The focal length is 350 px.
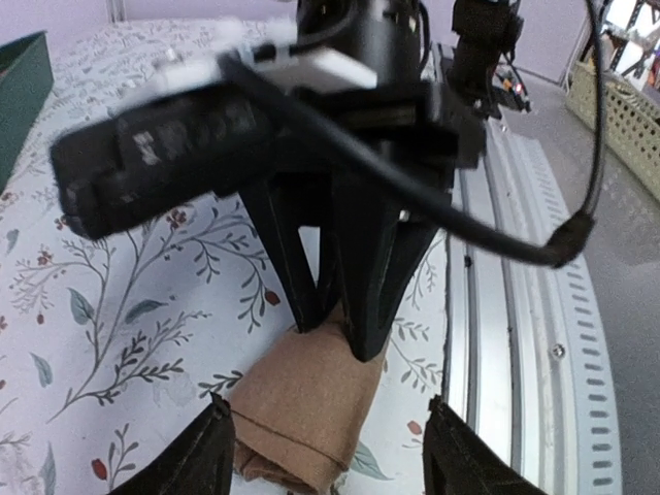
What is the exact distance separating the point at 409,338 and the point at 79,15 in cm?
87.3

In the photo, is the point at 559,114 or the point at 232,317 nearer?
the point at 232,317

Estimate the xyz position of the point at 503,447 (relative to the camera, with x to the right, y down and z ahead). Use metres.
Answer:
(0.092, 0.107, 0.146)

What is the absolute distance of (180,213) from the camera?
22.9 cm

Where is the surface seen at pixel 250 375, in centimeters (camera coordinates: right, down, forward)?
(-3.1, 5.4, 13.4)

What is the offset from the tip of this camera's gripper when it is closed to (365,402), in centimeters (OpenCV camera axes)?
(1.5, 1.2, 3.6)

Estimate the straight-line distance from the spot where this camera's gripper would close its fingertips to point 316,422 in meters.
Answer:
0.03

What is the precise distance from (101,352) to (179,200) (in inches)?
5.67

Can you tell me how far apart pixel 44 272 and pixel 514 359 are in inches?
11.95

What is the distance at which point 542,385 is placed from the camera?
0.553 feet

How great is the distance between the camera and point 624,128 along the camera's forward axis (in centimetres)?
37.2

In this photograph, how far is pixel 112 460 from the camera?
12.3 centimetres

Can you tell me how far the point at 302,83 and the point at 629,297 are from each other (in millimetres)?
302

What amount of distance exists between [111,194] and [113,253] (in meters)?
0.18

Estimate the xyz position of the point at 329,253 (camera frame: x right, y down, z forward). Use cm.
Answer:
(0.1, 0.5, 16.4)

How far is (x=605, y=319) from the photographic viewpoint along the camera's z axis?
20.2 centimetres

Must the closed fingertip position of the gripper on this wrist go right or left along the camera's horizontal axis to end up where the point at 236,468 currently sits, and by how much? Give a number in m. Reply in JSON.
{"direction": "left", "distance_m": 0.037}

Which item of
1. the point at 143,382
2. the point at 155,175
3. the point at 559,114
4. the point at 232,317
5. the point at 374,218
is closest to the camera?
the point at 155,175

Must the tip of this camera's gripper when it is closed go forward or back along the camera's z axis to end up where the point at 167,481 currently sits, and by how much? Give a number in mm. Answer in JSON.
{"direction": "back", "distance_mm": 40}

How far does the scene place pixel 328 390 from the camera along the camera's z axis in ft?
0.41

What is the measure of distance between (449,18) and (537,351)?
61.0 cm

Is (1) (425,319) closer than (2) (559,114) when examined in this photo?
Yes

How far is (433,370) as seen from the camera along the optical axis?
0.17 metres

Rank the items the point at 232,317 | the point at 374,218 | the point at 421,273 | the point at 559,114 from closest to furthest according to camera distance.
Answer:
the point at 374,218 < the point at 232,317 < the point at 421,273 < the point at 559,114

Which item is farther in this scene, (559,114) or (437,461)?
(559,114)

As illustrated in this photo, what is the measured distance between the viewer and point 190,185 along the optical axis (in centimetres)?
6.9

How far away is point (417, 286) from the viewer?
210 mm
